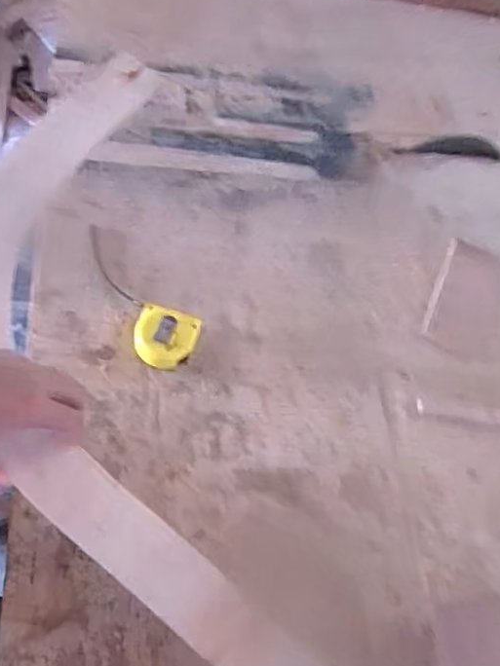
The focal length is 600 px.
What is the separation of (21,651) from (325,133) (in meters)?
0.732

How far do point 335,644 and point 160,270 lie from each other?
42.6 centimetres

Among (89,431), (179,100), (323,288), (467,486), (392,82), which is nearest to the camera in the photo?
(89,431)

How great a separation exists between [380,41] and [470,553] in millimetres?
739

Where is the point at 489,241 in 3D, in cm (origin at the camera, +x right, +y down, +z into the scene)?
(30.2, -11.8, 83.2)

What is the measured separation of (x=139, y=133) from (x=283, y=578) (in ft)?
1.900

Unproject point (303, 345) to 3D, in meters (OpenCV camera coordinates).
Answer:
(0.057, 0.014, 0.712)

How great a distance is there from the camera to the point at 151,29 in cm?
92.4

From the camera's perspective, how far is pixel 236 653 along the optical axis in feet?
1.634

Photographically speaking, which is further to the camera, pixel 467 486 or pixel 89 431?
pixel 467 486

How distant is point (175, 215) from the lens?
0.756m

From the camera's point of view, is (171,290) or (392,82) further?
(392,82)

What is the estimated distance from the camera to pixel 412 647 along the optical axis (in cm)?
58.1

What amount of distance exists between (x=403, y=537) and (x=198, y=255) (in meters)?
0.382

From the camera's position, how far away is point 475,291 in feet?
2.615

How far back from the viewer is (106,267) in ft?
2.257

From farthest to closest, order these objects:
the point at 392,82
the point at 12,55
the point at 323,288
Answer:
the point at 12,55
the point at 392,82
the point at 323,288

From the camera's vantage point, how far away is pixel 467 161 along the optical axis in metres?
0.884

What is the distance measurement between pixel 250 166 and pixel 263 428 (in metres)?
0.368

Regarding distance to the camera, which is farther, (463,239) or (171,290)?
(463,239)

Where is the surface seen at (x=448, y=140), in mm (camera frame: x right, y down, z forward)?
(268, -268, 885)

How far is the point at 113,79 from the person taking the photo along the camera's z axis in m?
0.657

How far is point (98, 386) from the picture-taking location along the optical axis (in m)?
0.637
